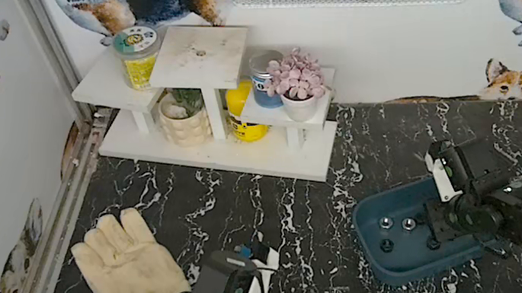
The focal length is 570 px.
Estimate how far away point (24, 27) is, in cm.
104.9
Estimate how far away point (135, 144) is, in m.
1.169
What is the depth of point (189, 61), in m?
0.996
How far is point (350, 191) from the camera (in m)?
1.102
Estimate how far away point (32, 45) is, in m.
1.075
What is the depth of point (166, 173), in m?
1.128
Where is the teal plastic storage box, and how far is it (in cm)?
(395, 234), 103.0 cm
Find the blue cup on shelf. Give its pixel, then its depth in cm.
(259, 60), 98.5 cm
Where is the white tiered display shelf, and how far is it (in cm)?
(200, 111), 110.8 cm
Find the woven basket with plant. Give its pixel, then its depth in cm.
(185, 121), 110.5 cm
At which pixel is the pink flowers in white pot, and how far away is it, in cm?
(297, 78), 91.5 cm
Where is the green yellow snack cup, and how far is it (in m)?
(138, 46), 0.994 m
